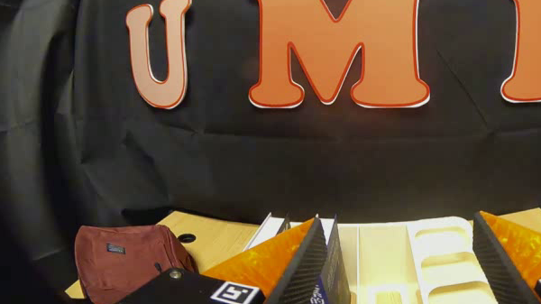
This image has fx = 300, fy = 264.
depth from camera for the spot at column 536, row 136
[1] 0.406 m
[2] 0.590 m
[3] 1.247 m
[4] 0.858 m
[1] 0.406 m
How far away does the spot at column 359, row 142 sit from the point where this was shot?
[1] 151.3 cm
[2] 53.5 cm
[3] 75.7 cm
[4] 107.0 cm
[2] 53.5 cm
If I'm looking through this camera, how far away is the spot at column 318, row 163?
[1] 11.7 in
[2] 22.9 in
[2] 22.9 in
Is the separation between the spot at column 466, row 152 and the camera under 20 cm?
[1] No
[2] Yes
[1] No
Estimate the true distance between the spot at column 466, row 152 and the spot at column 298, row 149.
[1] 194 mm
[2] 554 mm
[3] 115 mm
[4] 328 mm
[4] 328 mm
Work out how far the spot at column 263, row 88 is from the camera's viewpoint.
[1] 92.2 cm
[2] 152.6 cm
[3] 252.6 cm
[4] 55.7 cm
[4] 55.7 cm
